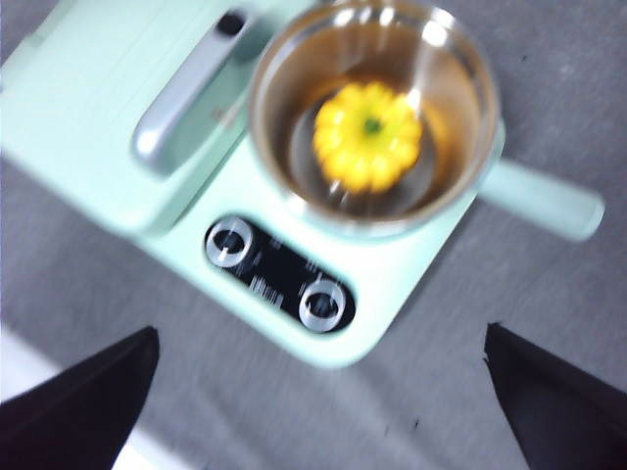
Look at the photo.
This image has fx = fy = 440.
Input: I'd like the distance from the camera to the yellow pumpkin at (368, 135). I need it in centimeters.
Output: 30.3 centimeters.
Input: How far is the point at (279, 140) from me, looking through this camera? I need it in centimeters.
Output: 29.6 centimeters.
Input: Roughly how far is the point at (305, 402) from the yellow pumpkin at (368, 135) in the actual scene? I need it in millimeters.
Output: 233 millimeters.
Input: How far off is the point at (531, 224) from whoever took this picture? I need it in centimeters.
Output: 39.7 centimeters.
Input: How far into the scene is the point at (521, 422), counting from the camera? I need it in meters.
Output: 0.103 meters.
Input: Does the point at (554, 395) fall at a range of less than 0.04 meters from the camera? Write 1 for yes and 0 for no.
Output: 0
